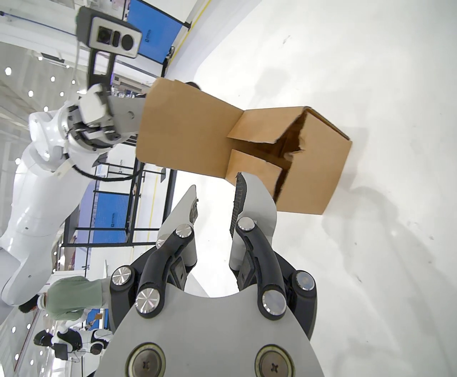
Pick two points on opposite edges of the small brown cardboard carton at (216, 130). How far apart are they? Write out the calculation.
Actual span ≈ 19.8 cm
Opposite edges: (145, 105), (340, 175)
Apparent span = √((340 - 145)² + (175 - 105)²) = 207 px
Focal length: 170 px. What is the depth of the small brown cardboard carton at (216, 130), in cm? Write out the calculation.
Depth = focal length · actual span / apparent span = 170 · 19.8 / 207 = 16.3 cm
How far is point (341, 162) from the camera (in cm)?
16.2
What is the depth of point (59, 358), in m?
1.77
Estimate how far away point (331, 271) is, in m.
0.16
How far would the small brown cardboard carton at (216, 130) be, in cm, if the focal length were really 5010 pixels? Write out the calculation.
Depth = focal length · actual span / apparent span = 5010 · 19.8 / 207 = 479.2 cm
